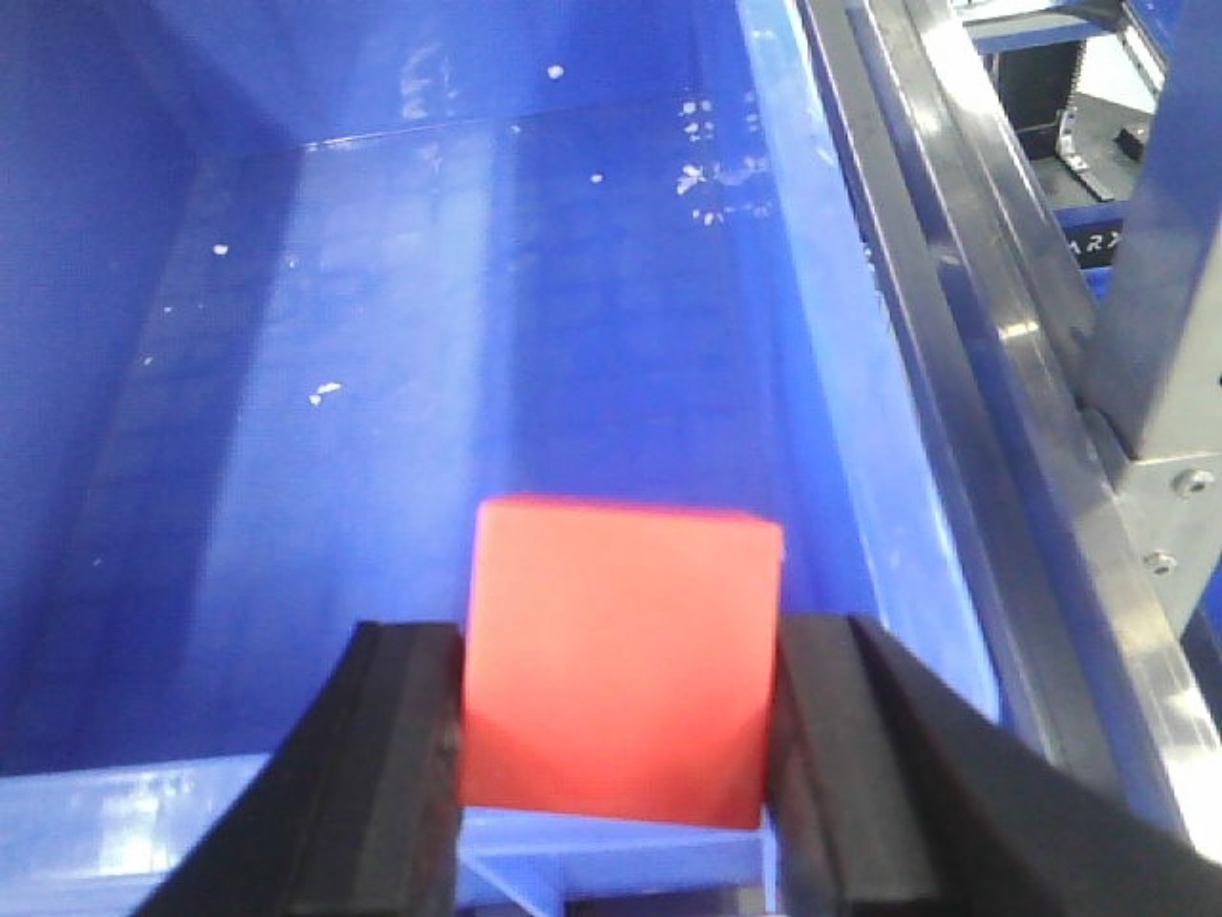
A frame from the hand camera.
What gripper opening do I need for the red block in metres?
It measures about 0.035 meters.

